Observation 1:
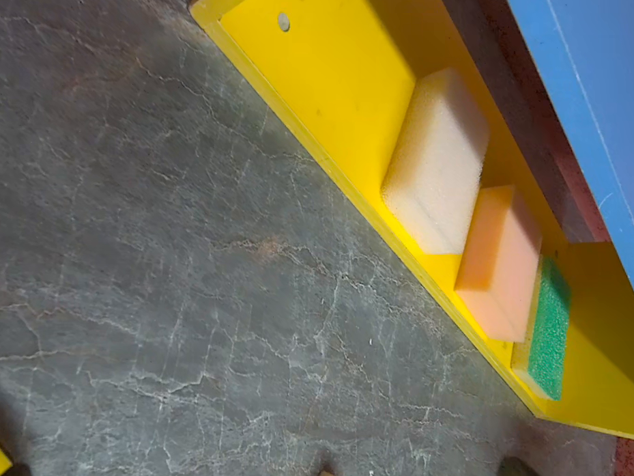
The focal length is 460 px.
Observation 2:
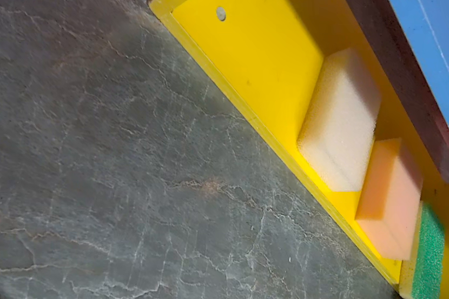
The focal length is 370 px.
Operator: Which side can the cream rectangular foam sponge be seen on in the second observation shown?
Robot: Right
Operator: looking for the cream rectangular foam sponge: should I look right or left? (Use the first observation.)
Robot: Right
